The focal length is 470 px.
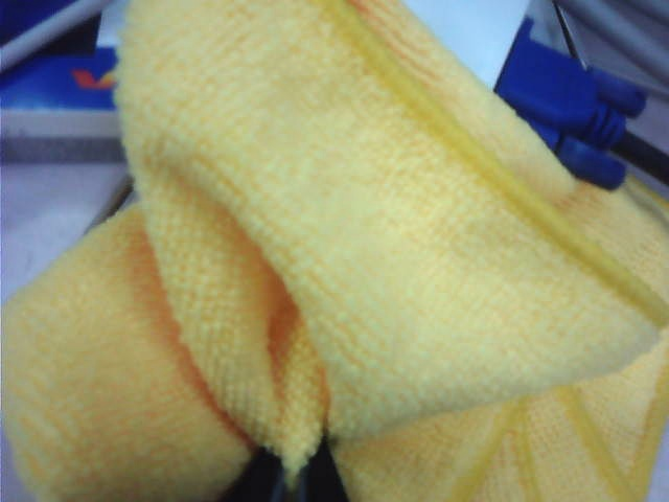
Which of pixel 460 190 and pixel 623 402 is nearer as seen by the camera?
pixel 460 190

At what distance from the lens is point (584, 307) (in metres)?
0.101

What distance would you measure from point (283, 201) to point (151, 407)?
0.047m

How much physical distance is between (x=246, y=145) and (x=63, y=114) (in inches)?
2.23

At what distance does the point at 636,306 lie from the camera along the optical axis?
104mm

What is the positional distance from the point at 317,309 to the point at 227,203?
27 mm

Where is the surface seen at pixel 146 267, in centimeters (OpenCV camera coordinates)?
(-4.2, 0.4, 10.3)

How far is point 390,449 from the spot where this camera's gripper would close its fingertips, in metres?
0.021

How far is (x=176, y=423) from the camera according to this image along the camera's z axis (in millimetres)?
92

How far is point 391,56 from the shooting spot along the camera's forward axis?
10.1cm

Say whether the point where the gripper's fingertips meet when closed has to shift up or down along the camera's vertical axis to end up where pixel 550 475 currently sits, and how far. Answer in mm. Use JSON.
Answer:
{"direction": "down", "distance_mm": 21}

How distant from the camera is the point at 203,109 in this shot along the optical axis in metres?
0.088

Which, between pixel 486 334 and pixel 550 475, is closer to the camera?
pixel 486 334

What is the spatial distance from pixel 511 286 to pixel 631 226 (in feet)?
0.177

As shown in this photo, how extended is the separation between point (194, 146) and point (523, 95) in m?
0.078

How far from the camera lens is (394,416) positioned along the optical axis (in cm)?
9.2

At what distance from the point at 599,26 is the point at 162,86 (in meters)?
0.111

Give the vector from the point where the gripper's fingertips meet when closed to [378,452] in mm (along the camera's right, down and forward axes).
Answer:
(17, 5, 4)

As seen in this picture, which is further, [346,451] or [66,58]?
[66,58]

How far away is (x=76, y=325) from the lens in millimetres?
96

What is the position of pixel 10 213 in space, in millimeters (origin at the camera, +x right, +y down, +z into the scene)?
(-85, -9, 123)

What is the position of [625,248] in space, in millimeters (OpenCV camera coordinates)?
(76, 0, 128)

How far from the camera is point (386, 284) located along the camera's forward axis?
9.5cm

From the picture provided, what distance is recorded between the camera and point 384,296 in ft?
0.309

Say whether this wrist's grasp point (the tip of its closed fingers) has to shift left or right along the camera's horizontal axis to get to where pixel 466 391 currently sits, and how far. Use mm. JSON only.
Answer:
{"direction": "right", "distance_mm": 34}
